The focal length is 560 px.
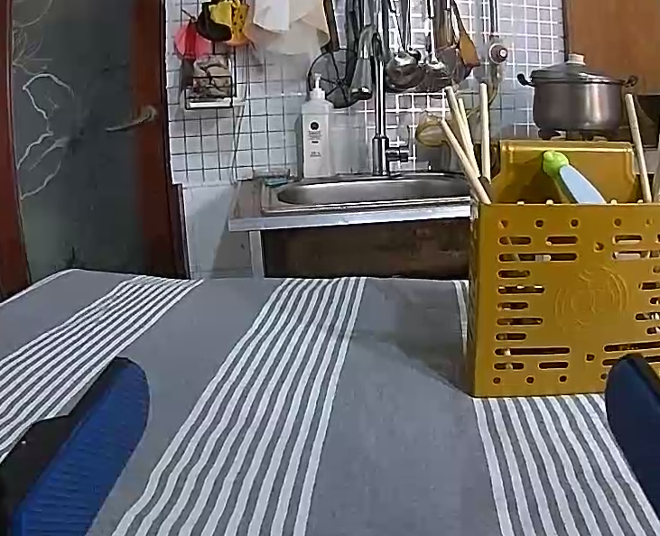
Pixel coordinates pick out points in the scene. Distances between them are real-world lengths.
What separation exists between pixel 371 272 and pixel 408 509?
89.5 centimetres

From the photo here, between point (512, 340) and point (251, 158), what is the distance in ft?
4.219

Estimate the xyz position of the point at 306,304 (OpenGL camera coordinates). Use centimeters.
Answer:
(-2.2, -3.4, -51.9)

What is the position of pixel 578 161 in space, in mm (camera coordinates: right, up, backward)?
(181, 75, -373)

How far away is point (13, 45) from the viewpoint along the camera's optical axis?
138.0cm

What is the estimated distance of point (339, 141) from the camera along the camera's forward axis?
1497 millimetres

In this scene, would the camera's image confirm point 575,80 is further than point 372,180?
No

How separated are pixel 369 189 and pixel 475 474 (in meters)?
1.102

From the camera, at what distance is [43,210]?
1527mm

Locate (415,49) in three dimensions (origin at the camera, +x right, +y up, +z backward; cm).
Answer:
(23.3, 60.1, -144.2)

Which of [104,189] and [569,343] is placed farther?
[104,189]

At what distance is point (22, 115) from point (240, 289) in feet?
4.241

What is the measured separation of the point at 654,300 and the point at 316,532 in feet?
0.825

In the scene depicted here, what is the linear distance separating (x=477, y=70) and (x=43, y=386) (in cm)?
145.8

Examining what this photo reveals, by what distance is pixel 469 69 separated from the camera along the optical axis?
58.44 inches

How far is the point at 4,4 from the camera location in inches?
52.43

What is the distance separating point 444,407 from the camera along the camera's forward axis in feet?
1.123

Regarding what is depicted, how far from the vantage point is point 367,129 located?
1.491 m

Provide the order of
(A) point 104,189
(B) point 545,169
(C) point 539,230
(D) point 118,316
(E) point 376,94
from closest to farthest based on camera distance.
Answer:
1. (C) point 539,230
2. (B) point 545,169
3. (D) point 118,316
4. (E) point 376,94
5. (A) point 104,189

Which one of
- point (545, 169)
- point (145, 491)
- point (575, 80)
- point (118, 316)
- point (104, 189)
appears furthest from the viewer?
point (104, 189)

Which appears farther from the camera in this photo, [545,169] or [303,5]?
[303,5]

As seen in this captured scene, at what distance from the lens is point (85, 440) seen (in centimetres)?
8.3

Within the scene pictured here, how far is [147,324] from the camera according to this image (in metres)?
0.480
